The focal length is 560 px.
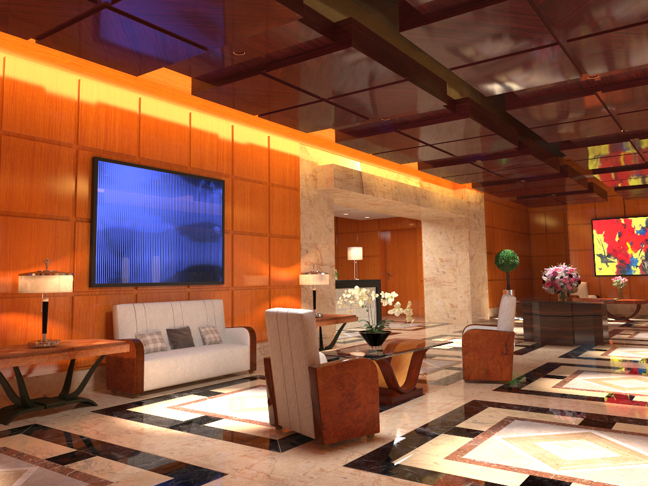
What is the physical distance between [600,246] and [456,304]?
221 inches

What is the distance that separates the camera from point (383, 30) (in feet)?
22.2

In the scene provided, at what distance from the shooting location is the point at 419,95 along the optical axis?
6.49 m

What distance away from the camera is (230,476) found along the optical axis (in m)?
3.40

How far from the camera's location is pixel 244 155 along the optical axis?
833cm

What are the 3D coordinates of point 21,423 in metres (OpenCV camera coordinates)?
(-2.58, 1.73, 4.78)

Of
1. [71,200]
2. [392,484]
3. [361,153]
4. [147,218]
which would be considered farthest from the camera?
[361,153]

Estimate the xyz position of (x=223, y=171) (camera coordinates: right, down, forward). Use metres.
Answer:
(-1.43, -0.70, 7.94)

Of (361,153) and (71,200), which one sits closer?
(71,200)

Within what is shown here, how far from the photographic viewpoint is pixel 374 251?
58.0ft

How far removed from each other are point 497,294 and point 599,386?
37.4ft

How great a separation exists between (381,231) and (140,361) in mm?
12550

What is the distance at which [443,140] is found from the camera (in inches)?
342

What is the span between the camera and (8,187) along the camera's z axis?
18.1ft

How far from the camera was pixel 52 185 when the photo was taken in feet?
19.3

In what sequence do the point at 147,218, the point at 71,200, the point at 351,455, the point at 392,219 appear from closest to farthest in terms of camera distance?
the point at 351,455 → the point at 71,200 → the point at 147,218 → the point at 392,219

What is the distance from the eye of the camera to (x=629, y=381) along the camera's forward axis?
6.22 m

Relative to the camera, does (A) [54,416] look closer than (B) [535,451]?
No

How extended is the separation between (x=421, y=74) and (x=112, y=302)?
14.2 ft

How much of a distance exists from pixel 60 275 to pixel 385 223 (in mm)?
13194

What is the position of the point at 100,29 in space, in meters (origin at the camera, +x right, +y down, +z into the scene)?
(-1.86, -1.59, 4.67)

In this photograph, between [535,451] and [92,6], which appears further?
[92,6]

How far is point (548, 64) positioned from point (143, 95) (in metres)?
4.68
